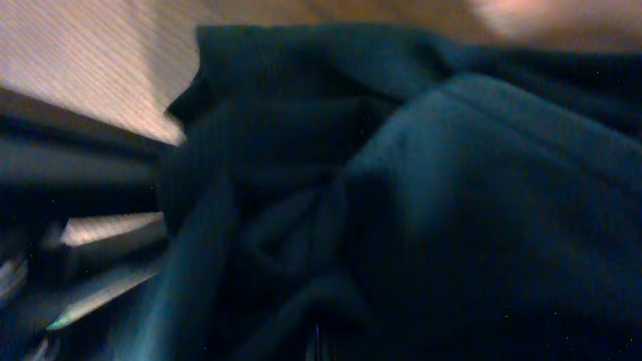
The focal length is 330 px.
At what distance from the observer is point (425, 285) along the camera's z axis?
86 mm

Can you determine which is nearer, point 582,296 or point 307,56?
point 582,296

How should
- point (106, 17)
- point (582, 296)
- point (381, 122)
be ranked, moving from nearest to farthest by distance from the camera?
point (582, 296) < point (381, 122) < point (106, 17)

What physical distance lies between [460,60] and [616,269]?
0.203 ft

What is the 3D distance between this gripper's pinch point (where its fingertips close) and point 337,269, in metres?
0.014

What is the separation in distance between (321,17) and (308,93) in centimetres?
2.6

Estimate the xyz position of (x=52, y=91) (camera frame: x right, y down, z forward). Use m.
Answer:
(-0.146, -0.048, 0.178)

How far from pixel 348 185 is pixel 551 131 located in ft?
0.170

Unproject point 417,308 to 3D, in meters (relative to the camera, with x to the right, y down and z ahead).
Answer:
(0.026, 0.034, 0.086)

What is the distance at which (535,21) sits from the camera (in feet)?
0.266

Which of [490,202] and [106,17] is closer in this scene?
[490,202]

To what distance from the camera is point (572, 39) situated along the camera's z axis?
7.9cm

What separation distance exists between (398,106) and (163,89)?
104mm

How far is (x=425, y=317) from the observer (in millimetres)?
86

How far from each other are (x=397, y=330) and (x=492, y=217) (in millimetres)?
38

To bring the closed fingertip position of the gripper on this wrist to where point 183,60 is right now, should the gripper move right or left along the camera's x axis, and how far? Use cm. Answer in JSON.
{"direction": "left", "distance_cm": 5.5}

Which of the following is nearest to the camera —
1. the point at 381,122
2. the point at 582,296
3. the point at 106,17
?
the point at 582,296

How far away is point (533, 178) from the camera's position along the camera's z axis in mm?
79

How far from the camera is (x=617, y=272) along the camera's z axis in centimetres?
7.0

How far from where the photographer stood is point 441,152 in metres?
0.087

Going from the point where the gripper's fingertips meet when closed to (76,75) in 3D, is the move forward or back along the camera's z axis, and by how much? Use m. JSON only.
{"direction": "forward", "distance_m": 0.071}

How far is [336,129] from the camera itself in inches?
3.86

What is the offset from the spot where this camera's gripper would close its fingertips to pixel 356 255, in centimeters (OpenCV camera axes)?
(1.1, -1.4, -0.5)

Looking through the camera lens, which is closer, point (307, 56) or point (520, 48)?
point (520, 48)

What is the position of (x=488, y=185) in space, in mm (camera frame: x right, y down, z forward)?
(44, 2, 83)

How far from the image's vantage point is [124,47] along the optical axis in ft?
0.478
